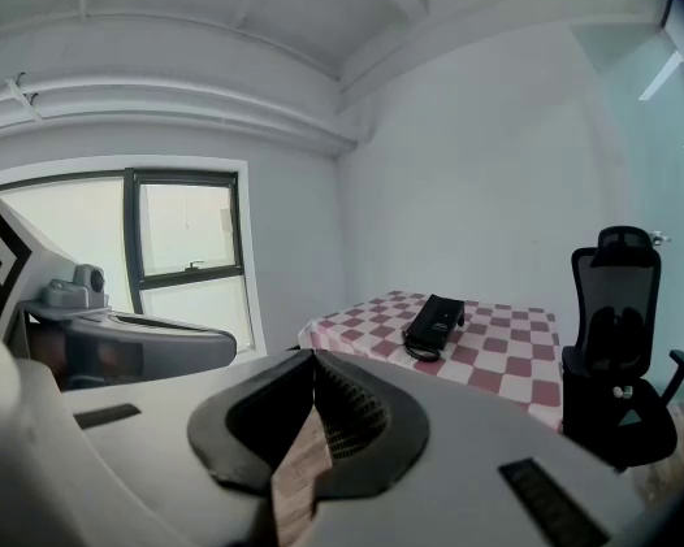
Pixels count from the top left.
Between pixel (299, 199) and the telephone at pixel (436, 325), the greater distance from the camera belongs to pixel (299, 199).
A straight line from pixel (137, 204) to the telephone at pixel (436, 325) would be 1.95 metres long.
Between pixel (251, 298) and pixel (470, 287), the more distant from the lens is pixel (251, 298).
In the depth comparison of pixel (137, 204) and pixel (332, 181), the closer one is pixel (137, 204).
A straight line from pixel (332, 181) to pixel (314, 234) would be 0.66 metres long.
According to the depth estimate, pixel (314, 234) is 1.84 metres from the camera.
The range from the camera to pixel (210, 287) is 1.48 metres.
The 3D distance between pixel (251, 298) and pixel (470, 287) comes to 1.73 metres.
